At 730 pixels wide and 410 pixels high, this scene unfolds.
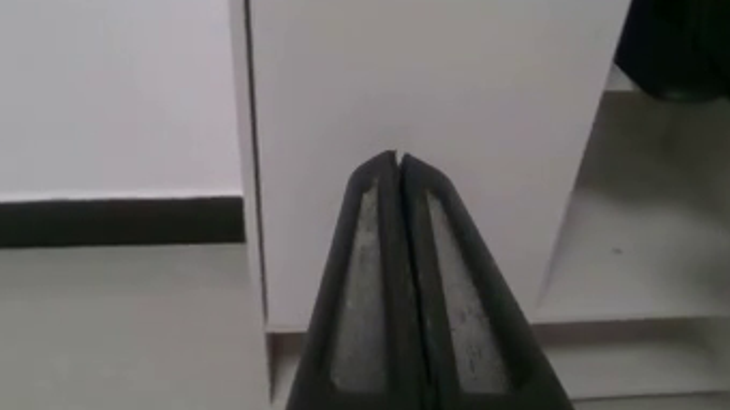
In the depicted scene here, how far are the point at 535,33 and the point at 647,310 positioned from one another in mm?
329

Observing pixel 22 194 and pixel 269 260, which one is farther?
pixel 22 194

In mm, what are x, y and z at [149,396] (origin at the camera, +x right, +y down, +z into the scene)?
(-219, 193, 702)

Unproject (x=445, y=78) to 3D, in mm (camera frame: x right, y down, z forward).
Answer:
(51, -81, 451)

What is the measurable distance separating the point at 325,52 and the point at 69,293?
514 mm

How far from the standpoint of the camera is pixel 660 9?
1.987 feet

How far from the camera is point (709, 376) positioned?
74.2 centimetres

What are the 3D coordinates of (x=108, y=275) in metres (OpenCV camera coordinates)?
(-0.300, 0.082, 0.808)

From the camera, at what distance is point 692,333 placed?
0.779m

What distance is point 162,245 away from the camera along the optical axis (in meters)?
0.843

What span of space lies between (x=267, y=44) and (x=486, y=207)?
209 millimetres

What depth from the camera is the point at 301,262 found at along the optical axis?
1.755 feet

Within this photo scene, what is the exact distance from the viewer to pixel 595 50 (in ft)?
1.492

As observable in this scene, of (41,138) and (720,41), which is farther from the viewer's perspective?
(41,138)

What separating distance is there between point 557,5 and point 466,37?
0.057m

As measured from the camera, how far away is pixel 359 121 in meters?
0.462

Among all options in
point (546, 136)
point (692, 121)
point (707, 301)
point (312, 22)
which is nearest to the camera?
point (312, 22)

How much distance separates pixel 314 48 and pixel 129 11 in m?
0.331

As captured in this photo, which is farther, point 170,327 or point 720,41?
point 170,327

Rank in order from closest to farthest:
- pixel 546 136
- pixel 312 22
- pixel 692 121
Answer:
pixel 312 22
pixel 546 136
pixel 692 121

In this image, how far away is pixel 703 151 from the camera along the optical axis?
0.773 meters

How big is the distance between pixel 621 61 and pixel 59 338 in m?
0.621

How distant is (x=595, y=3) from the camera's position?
432mm
